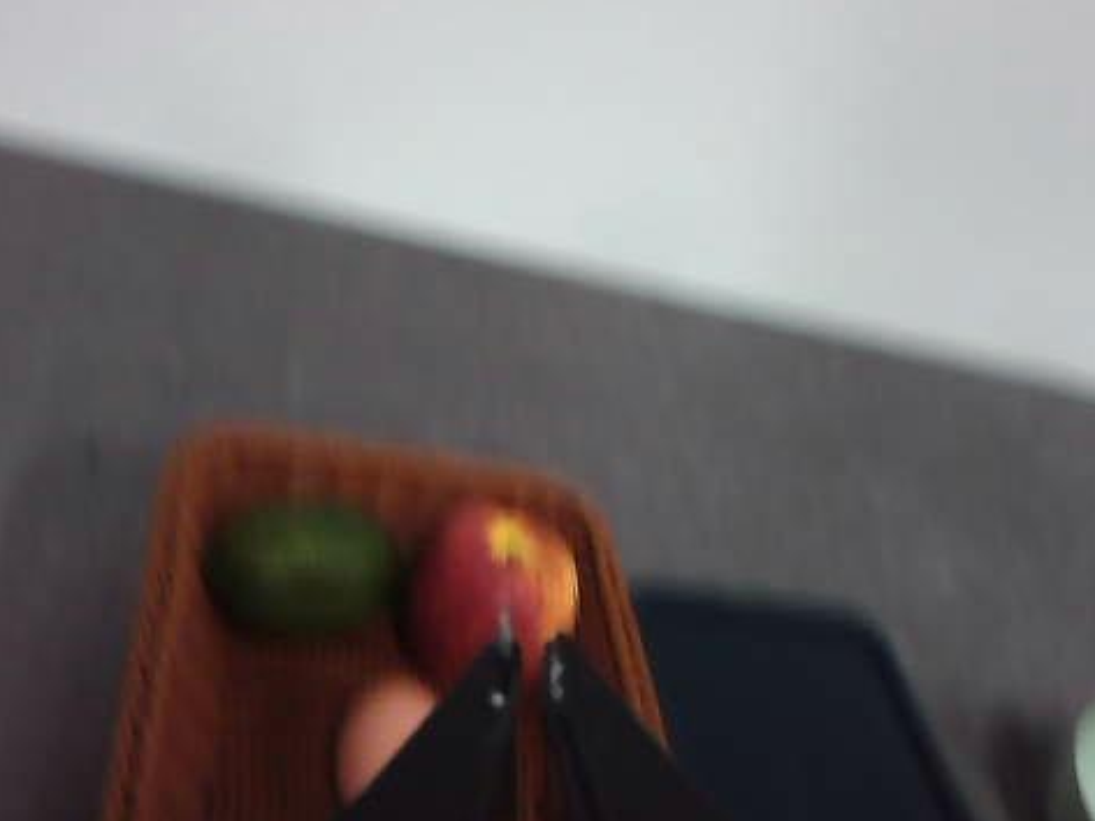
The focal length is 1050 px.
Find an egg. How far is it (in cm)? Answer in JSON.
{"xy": [388, 710], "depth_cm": 39.6}
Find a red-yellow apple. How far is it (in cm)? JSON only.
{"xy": [492, 564], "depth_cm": 42.3}
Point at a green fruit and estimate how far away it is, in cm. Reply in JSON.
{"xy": [286, 569], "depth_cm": 41.3}
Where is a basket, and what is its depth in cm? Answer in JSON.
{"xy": [223, 743], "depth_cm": 40.4}
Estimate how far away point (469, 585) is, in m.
0.42
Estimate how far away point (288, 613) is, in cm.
41.6
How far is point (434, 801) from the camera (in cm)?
8.8
